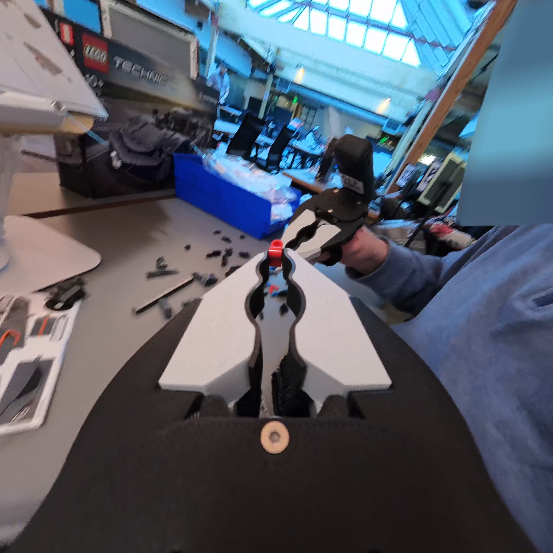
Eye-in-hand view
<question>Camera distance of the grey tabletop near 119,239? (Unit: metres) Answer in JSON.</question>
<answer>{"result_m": 0.391}</answer>
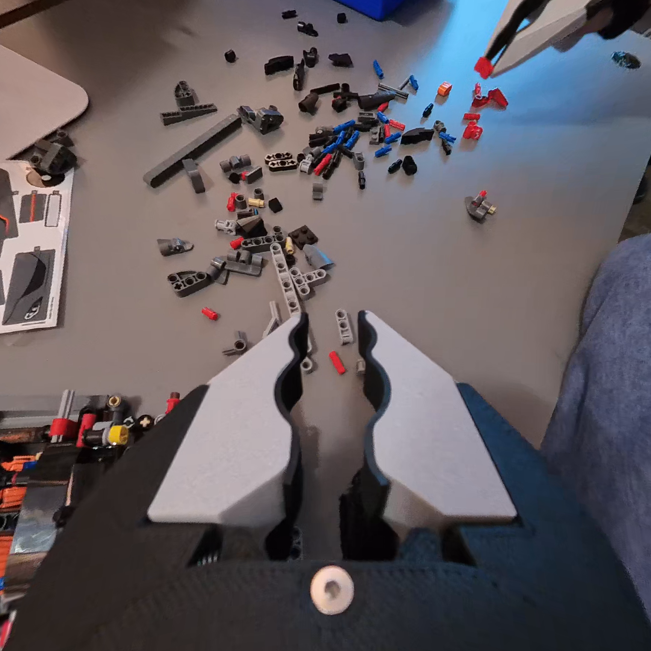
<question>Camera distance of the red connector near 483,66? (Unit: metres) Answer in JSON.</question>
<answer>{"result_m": 0.292}</answer>
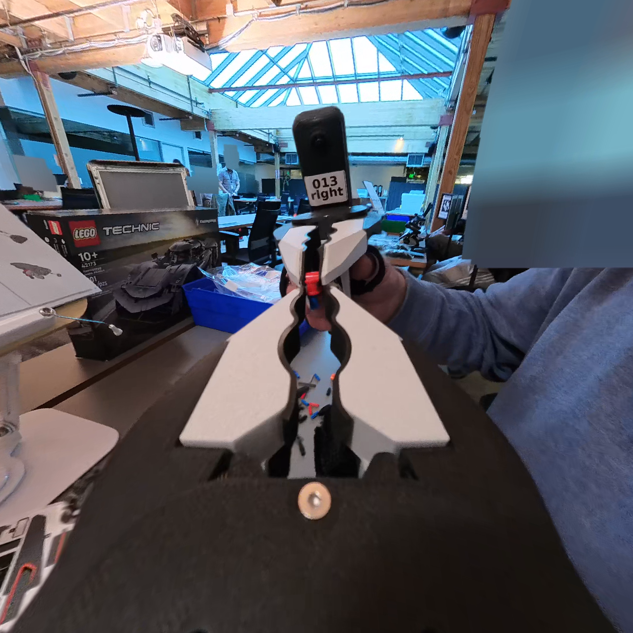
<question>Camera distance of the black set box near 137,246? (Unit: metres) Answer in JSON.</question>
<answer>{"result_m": 0.523}</answer>
